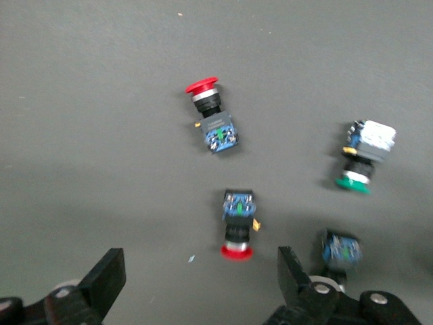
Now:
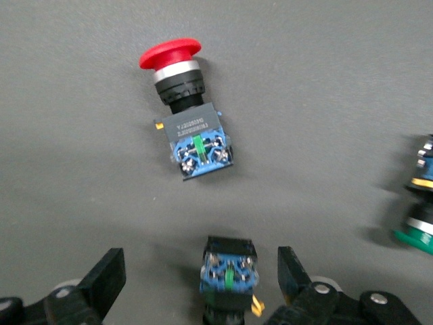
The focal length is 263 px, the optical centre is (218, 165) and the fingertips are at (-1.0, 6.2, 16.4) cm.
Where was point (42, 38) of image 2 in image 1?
[124, 78]
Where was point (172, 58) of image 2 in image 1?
[203, 88]
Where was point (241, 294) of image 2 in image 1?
[246, 217]
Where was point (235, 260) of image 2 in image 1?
[242, 197]
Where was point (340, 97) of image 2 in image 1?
[299, 103]
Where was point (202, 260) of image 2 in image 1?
[224, 199]
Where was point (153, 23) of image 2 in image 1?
[190, 65]
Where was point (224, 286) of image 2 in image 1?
[237, 213]
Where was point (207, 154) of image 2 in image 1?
[224, 138]
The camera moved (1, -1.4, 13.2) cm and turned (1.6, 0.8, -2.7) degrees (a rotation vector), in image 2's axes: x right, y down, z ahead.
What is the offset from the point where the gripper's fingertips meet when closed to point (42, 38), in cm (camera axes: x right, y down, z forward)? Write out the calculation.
Match in image 1: (124, 78)
Lens distortion: small
Without the rotation = (124, 78) rotated by (-1.6, -0.8, 2.7) degrees = (125, 81)
Disparity in x = 125 - 42 = 83 px
Pixels from centre = 125 - 218 = -93 px
Depth = (focal length * move right - pixels from centre * move ahead) / disparity = (263 * 1 - (-93) * 13.2) / 83 = (263 - (-1227.6)) / 83 = 1490.6 / 83 = 18.0 cm
Right of the camera: about -12.2 cm
Down from the camera: about -8.8 cm
From the fingertips = (right, down, depth) - fingertips = (-12.2, -8.8, 18.0) - (-1.0, 6.2, 16.4) = (-11.2, -15.0, 1.6) cm
If I closed now, would that point be between the fingertips? no
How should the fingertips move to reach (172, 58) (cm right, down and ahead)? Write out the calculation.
Match in image 1: (203, 88)
Lens distortion: small
Without the rotation = (203, 88) rotated by (-1.6, -0.8, 2.7) degrees = (203, 95)
Disparity in y = 95 - 58 = 37 px
Pixels from centre = 95 - 165 = -70 px
Depth = (focal length * move down - pixels from centre * move ahead) / disparity = (263 * (-1.4) - (-70) * 13.2) / 37 = (-368.2 - (-924)) / 37 = 555.8 / 37 = 15.0 cm
Right of the camera = (x - centre x) * depth / focal length = (172 - 218) * 15.0 / 263 = -2.6 cm
Down from the camera = (y - centre y) * depth / focal length = (58 - 165) * 15.0 / 263 = -6.1 cm
From the fingertips = (right, down, depth) - fingertips = (-2.6, -6.1, 15.0) - (-1.0, 6.2, 16.4) = (-1.6, -12.3, -1.4) cm
If I closed now, would that point be between the fingertips? no
